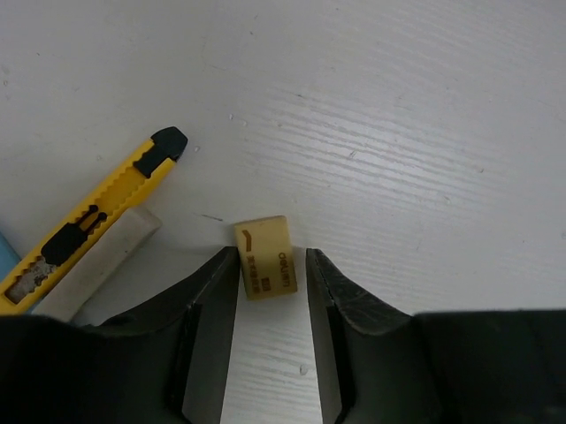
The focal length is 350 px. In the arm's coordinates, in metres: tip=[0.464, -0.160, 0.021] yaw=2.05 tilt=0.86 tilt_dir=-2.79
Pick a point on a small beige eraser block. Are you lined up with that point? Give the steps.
Small beige eraser block: pixel (266, 258)
Where the gripper would land if lowered vertically: (271, 254)
Offset right in the image ~ -0.003 m
Offset up in the image ~ -0.001 m
Image right, in the arm's axes = (cos(yaw), sin(yaw)) = (cos(2.05), sin(2.05)) = (-0.461, 0.887)
Image up, in the arm's axes = (-sin(yaw), cos(yaw)) = (-0.887, -0.461)
Move = offset right * image right + offset up * image up = -0.003 * (-0.461, 0.887) + (-0.001) * (-0.887, -0.461) = (0.002, -0.002) m
Target = tip + move = (0.464, -0.160) + (0.002, -0.002) = (0.466, -0.162) m
Length of the move = sqrt(0.002**2 + (-0.002)**2) = 0.003 m
Lined up (within 0.02 m)? 0.003 < 0.02, so yes
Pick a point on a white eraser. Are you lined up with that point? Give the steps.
White eraser: pixel (102, 266)
Where the gripper would land if lowered vertically: (271, 254)
Offset right in the image ~ -0.065 m
Offset up in the image ~ -0.001 m
Image right, in the arm's axes = (cos(yaw), sin(yaw)) = (cos(2.05), sin(2.05)) = (-0.461, 0.887)
Image up, in the arm's axes = (-sin(yaw), cos(yaw)) = (-0.887, -0.461)
Move = offset right * image right + offset up * image up = -0.065 * (-0.461, 0.887) + (-0.001) * (-0.887, -0.461) = (0.031, -0.057) m
Target = tip + move = (0.464, -0.160) + (0.031, -0.057) = (0.495, -0.217) m
Length of the move = sqrt(0.031**2 + (-0.057)**2) = 0.065 m
Lined up (within 0.02 m)? 0.065 >= 0.02, so no
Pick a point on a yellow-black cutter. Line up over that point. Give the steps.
Yellow-black cutter: pixel (98, 216)
Where the gripper would land if lowered vertically: (271, 254)
Offset right in the image ~ -0.069 m
Offset up in the image ~ 0.018 m
Image right, in the arm's axes = (cos(yaw), sin(yaw)) = (cos(2.05), sin(2.05)) = (-0.461, 0.887)
Image up, in the arm's axes = (-sin(yaw), cos(yaw)) = (-0.887, -0.461)
Move = offset right * image right + offset up * image up = -0.069 * (-0.461, 0.887) + 0.018 * (-0.887, -0.461) = (0.016, -0.070) m
Target = tip + move = (0.464, -0.160) + (0.016, -0.070) = (0.480, -0.230) m
Length of the move = sqrt(0.016**2 + (-0.070)**2) = 0.072 m
Already lined up (within 0.02 m)? 0.072 >= 0.02, so no
